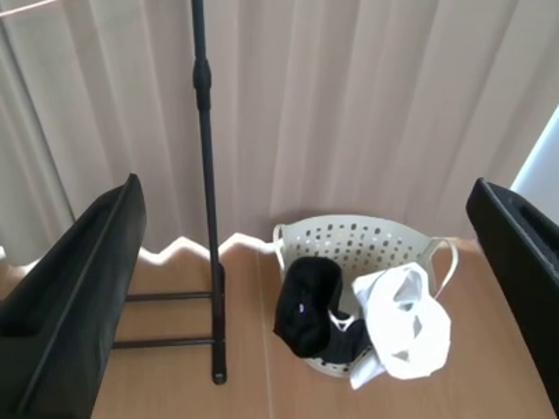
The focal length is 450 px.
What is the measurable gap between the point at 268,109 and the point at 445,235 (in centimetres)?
89.9

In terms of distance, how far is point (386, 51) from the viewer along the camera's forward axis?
1.127m

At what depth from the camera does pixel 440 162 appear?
142.5 cm

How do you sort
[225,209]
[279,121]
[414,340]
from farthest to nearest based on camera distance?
[225,209], [279,121], [414,340]

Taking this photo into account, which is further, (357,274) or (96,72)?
(357,274)

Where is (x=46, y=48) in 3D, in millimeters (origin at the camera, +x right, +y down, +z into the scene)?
(-538, -370, 1017)

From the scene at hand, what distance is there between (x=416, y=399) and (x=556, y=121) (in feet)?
2.965

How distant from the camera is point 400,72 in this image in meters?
1.174

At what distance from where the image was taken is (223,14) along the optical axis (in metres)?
1.032

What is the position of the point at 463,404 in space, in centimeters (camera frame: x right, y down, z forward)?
(52.1, 55.3, 125.1)

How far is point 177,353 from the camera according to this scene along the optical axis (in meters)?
1.304

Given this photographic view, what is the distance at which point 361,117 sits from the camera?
1.266 metres

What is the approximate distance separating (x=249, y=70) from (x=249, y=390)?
87.1cm

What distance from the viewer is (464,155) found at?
4.620 ft

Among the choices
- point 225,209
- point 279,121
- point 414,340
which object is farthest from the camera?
point 225,209

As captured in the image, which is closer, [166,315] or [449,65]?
[449,65]

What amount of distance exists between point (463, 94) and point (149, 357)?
116.8 centimetres

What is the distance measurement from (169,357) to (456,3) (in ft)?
3.956

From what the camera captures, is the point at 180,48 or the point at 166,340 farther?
the point at 166,340

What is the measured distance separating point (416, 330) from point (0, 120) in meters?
1.166

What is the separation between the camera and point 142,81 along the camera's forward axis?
112.6 cm

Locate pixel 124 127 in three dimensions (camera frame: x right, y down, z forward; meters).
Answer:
(-0.415, -0.220, 1.187)

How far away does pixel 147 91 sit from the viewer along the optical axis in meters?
1.149
